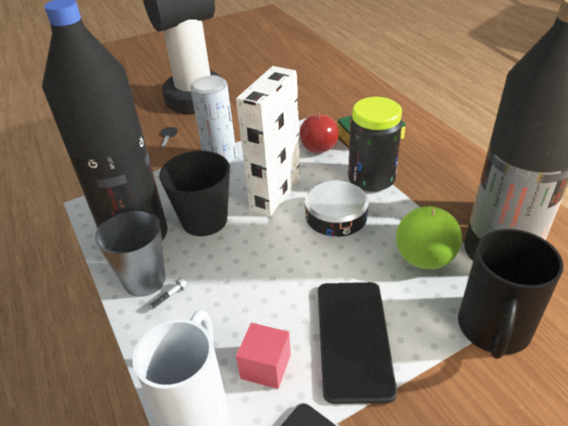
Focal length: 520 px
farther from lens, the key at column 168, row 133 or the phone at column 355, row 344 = key
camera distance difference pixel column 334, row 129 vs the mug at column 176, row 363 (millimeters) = 299
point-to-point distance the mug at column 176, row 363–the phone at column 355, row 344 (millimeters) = 188
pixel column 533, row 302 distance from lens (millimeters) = 490
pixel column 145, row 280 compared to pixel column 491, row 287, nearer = pixel column 491, row 287
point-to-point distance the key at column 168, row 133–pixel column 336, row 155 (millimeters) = 296
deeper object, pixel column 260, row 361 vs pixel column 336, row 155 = pixel column 336, row 155
